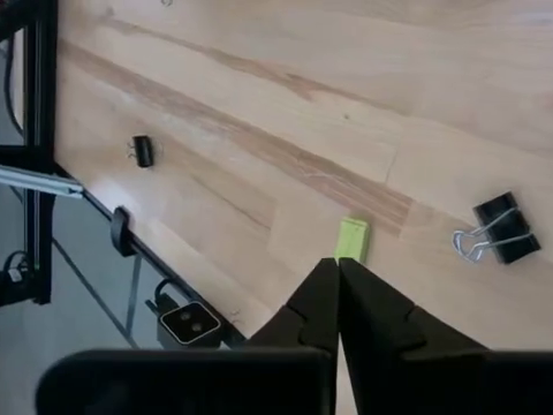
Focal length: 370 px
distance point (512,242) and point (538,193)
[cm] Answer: 2.7
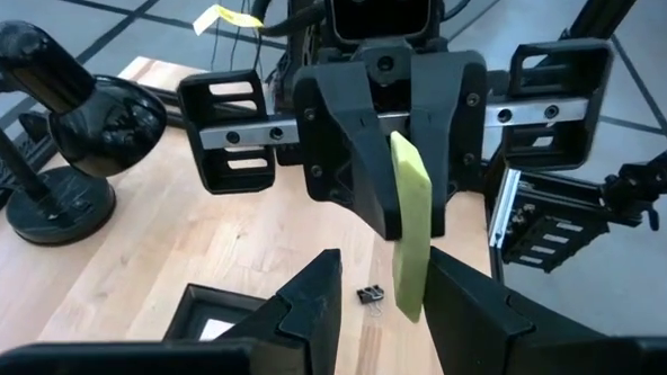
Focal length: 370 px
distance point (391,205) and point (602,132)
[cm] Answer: 279.7
